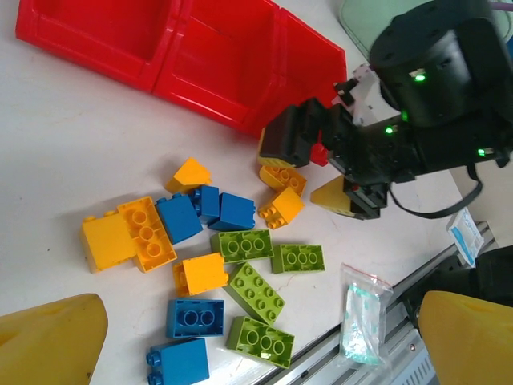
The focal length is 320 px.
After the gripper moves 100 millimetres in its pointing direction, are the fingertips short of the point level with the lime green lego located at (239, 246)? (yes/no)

Yes.

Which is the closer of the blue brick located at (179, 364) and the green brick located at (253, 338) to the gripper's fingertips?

The blue brick.

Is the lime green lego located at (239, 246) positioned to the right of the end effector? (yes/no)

No.

